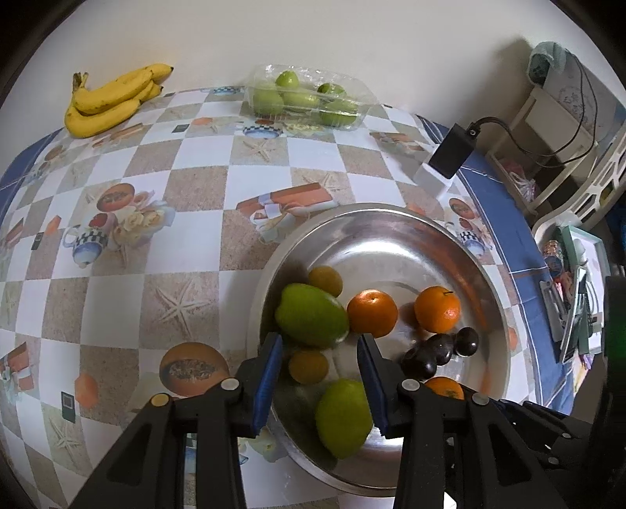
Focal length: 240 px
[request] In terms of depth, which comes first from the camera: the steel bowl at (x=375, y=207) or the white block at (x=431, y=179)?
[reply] the steel bowl
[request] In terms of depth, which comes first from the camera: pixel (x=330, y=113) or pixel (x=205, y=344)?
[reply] pixel (x=205, y=344)
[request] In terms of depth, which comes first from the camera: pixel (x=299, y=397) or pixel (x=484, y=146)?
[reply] pixel (x=299, y=397)
